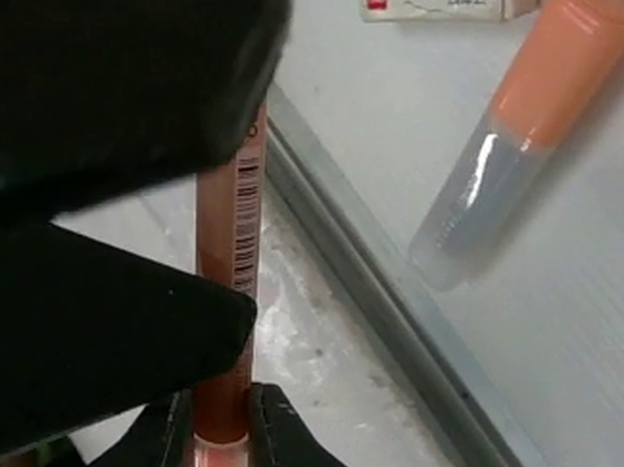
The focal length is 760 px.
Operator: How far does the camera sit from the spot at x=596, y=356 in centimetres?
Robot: 25.3 centimetres.
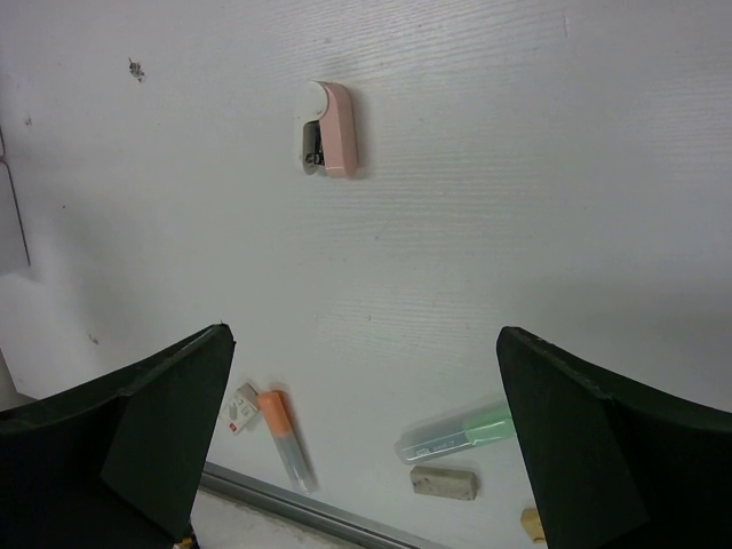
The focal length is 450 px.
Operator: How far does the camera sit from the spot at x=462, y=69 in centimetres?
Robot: 27.4 centimetres.
